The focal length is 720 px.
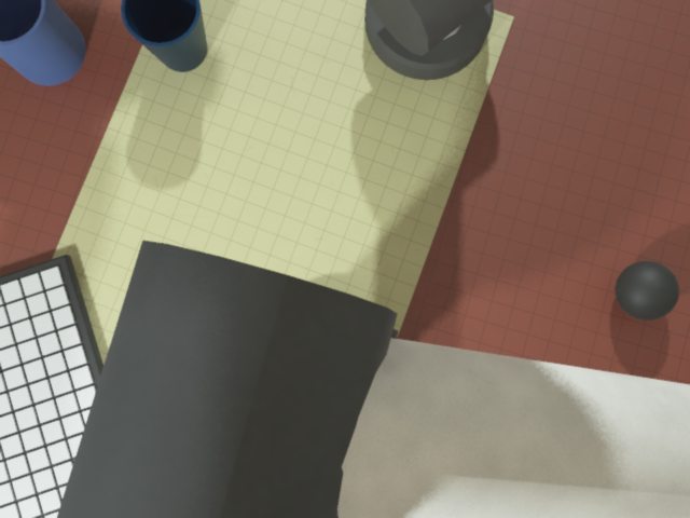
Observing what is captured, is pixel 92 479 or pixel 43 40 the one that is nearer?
pixel 92 479

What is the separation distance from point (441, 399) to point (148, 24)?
52.5 cm

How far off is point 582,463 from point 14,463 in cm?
53.6

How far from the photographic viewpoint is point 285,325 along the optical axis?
0.751ft

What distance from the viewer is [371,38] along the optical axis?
0.680 meters

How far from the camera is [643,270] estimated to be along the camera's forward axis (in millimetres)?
633

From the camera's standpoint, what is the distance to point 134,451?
22.8 centimetres

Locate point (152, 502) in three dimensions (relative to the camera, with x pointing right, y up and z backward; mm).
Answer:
(-59, -75, -221)

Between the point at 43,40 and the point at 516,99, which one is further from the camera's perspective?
the point at 516,99

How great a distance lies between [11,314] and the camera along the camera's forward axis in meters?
0.655

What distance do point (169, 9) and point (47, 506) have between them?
1.518 feet

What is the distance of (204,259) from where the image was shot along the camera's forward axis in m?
0.232

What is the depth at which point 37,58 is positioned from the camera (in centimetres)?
64.0

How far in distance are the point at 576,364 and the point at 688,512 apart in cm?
37.0

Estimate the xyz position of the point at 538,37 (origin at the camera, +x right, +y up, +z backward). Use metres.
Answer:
(0.190, 0.217, -0.705)

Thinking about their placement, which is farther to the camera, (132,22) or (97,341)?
(97,341)

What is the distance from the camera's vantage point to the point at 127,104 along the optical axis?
27.33 inches

